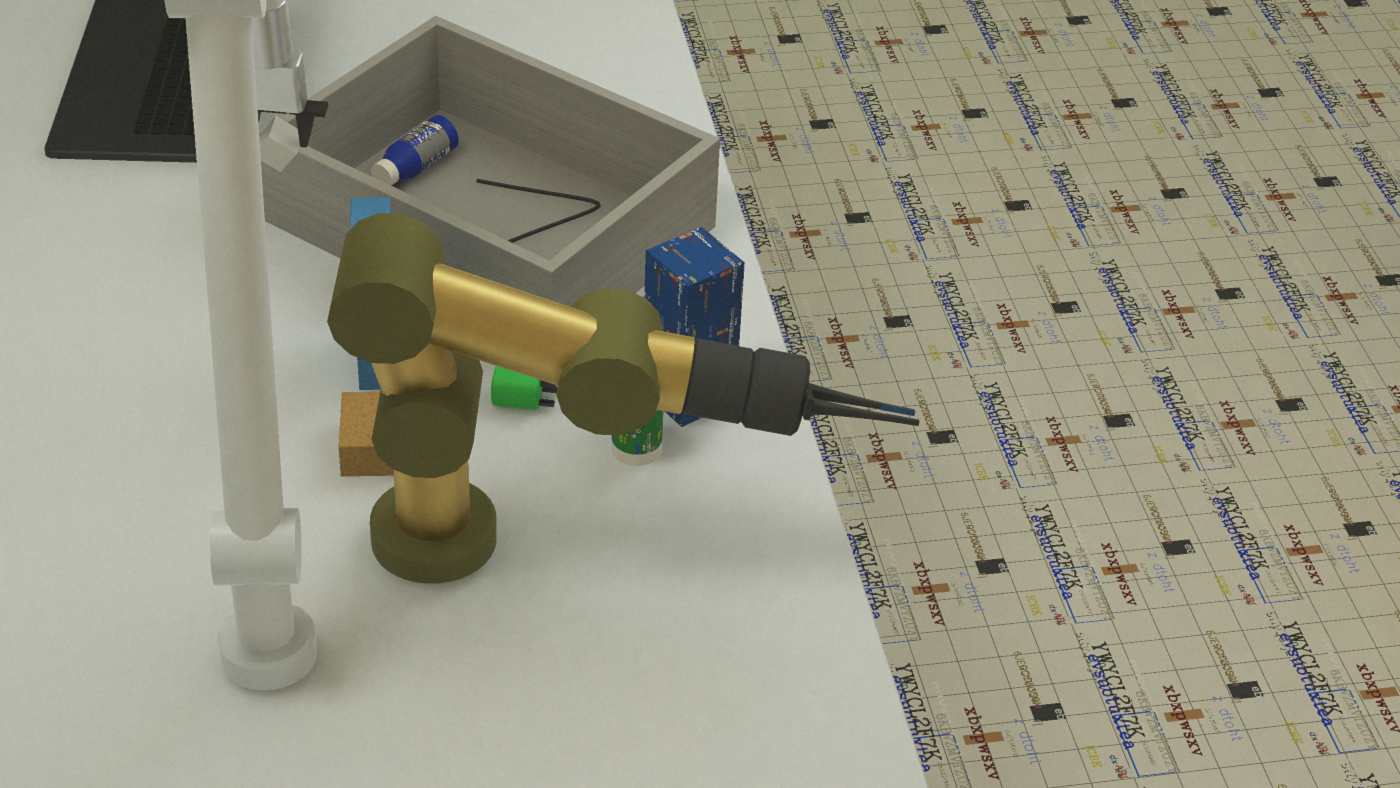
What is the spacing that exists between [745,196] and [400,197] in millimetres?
1567

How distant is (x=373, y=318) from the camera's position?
2073 mm

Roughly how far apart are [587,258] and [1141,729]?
1.134 metres

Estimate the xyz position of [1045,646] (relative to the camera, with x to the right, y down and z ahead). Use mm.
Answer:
(468, 342, 3285)

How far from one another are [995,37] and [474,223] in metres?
1.980

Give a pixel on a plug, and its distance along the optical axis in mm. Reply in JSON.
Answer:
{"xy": [519, 390], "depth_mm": 2441}

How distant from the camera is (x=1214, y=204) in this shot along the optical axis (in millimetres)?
4078

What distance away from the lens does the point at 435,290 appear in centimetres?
209.3

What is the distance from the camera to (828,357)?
3.732 meters

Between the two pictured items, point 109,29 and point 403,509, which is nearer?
point 403,509

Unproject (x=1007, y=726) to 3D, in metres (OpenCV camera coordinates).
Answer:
(0.402, 0.435, 3.173)

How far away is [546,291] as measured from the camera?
2464 millimetres

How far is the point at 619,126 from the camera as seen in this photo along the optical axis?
2697 mm

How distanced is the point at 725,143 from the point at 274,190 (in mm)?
1607

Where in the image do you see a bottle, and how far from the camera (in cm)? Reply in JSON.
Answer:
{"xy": [416, 151], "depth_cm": 272.8}

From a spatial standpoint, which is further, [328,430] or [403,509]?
[328,430]

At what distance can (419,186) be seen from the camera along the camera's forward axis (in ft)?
8.999

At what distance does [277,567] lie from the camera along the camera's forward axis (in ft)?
6.807

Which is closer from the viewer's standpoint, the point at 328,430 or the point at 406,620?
the point at 406,620
